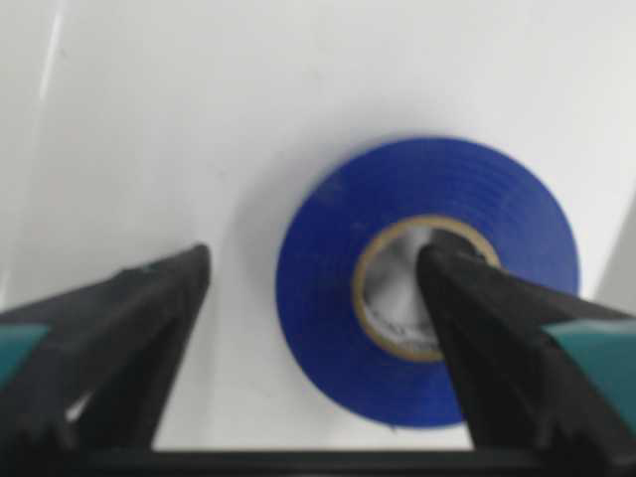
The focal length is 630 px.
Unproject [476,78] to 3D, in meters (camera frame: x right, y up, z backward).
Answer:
(0.045, 0.042, -0.169)

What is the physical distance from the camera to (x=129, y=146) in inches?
6.88

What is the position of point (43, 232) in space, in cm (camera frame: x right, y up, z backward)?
(-7.6, 0.0, -18.0)

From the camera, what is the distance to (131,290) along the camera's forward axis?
123 millimetres

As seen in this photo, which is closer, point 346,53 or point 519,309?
point 519,309

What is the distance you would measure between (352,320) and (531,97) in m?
0.077

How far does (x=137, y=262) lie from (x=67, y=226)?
22 millimetres

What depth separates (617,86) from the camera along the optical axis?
6.63 inches

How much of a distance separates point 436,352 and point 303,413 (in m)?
0.050

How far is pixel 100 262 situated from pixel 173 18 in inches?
2.80

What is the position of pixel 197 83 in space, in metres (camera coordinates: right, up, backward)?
(-0.030, 0.040, -0.171)

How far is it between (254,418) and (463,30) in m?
0.125

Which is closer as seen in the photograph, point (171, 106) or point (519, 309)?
point (519, 309)

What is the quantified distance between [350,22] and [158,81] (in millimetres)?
54

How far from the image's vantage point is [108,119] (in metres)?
0.173

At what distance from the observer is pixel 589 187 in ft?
0.569

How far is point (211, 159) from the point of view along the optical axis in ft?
0.573

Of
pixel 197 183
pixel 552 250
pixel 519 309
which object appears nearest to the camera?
pixel 519 309

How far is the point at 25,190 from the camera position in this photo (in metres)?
0.176

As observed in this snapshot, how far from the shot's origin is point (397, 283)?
165mm

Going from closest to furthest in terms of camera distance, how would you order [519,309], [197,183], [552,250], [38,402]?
[38,402], [519,309], [552,250], [197,183]

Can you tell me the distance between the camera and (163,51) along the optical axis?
170 millimetres
